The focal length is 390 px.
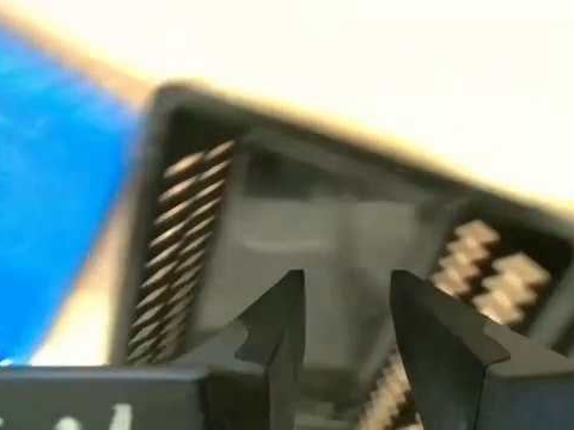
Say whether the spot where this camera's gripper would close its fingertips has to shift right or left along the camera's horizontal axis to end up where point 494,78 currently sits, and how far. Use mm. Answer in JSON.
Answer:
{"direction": "right", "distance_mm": 48}

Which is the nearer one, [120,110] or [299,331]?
[299,331]

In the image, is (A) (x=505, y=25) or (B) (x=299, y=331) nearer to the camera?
(B) (x=299, y=331)

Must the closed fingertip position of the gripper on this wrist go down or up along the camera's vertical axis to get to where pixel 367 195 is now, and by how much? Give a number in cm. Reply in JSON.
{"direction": "up", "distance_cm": 2.6}

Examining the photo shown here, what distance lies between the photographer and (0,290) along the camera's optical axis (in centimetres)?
16.1

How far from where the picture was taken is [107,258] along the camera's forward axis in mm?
154

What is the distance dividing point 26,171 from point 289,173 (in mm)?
92

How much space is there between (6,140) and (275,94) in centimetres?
9.3

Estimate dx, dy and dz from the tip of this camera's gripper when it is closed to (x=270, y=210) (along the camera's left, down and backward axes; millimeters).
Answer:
(25, -20, -33)

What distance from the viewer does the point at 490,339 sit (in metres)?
0.06

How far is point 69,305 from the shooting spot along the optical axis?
16.3 centimetres

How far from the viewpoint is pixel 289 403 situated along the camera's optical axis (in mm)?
81

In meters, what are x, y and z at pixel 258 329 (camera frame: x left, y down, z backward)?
(0.005, 0.021, -0.070)

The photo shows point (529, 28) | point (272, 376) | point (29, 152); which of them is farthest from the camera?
point (29, 152)

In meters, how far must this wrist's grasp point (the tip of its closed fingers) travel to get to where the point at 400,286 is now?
0.02

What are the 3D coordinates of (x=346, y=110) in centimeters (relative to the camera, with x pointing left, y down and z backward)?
(-2.0, -3.4, -12.7)

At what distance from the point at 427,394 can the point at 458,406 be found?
0.047 ft

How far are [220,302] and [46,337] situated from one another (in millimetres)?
78

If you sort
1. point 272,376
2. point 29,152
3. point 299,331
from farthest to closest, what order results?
point 29,152 > point 299,331 > point 272,376

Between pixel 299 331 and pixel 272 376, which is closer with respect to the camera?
pixel 272 376

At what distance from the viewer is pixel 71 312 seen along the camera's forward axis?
16.4 cm

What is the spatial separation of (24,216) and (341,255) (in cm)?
11.7

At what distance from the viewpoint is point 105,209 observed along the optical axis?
14.4 cm

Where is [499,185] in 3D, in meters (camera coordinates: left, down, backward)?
(-0.075, -0.010, -0.131)

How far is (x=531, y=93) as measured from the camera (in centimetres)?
12.0

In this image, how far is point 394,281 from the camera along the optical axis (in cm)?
10.3

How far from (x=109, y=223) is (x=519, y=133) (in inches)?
5.84
